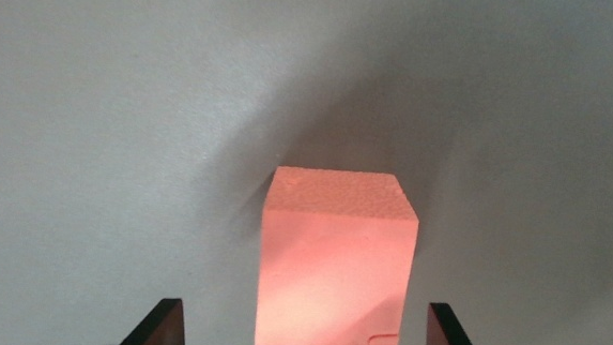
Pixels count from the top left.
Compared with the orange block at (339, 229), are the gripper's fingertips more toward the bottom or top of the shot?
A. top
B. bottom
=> B
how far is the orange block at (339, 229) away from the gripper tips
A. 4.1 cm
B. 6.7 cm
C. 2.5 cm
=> A
